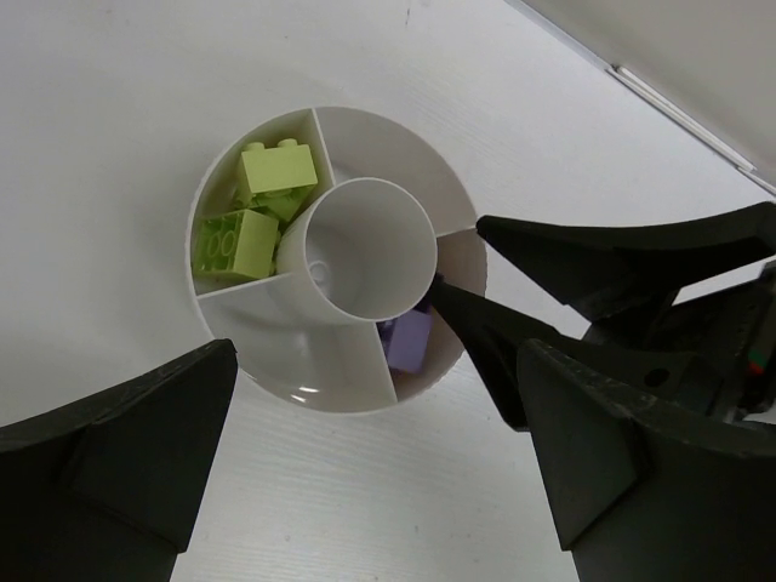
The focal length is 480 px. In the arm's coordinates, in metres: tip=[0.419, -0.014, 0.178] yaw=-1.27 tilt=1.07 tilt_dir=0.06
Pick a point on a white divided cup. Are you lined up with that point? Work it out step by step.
White divided cup: at (359, 251)
Spot straight below the gripper: (281, 354)
Offset right in the image ≈ 0.040 m
Offset up in the image ≈ 0.060 m
Image right, in the arm's axes = (cos(yaw), sin(yaw)) = (cos(-1.27), sin(-1.27)) = (0.296, -0.955)
Image up, in the arm's axes = (-sin(yaw), cos(yaw)) = (0.955, 0.296)
Move = offset right * image right + offset up * image up = 0.040 * (0.296, -0.955) + 0.060 * (0.955, 0.296) = (0.069, -0.020) m
Goal = tip + move = (0.419, -0.014) + (0.069, -0.020) = (0.488, -0.034) m
Distance to move = sqrt(0.069^2 + (-0.020)^2) = 0.072 m
Lined up (within 0.02 m)? 0.072 >= 0.02, so no
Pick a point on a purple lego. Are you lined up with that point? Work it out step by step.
Purple lego: at (403, 334)
Spot straight below the gripper: (281, 354)
Offset right in the image ≈ 0.049 m
Offset up in the image ≈ 0.009 m
Image right, in the arm's axes = (cos(yaw), sin(yaw)) = (cos(-1.27), sin(-1.27)) = (0.296, -0.955)
Image up, in the arm's axes = (-sin(yaw), cos(yaw)) = (0.955, 0.296)
Move = offset right * image right + offset up * image up = 0.049 * (0.296, -0.955) + 0.009 * (0.955, 0.296) = (0.023, -0.044) m
Goal = tip + move = (0.419, -0.014) + (0.023, -0.044) = (0.442, -0.058) m
Distance to move = sqrt(0.023^2 + (-0.044)^2) = 0.050 m
Lined up (within 0.02 m)? 0.050 >= 0.02, so no
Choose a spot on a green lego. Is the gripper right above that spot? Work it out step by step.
Green lego: at (235, 241)
Spot straight below the gripper: (281, 354)
Offset right in the image ≈ -0.034 m
Offset up in the image ≈ 0.052 m
Image right, in the arm's axes = (cos(yaw), sin(yaw)) = (cos(-1.27), sin(-1.27)) = (0.296, -0.955)
Image up, in the arm's axes = (-sin(yaw), cos(yaw)) = (0.955, 0.296)
Move = offset right * image right + offset up * image up = -0.034 * (0.296, -0.955) + 0.052 * (0.955, 0.296) = (0.040, 0.048) m
Goal = tip + move = (0.419, -0.014) + (0.040, 0.048) = (0.459, 0.034) m
Distance to move = sqrt(0.040^2 + 0.048^2) = 0.062 m
Lined up (within 0.02 m)? 0.062 >= 0.02, so no
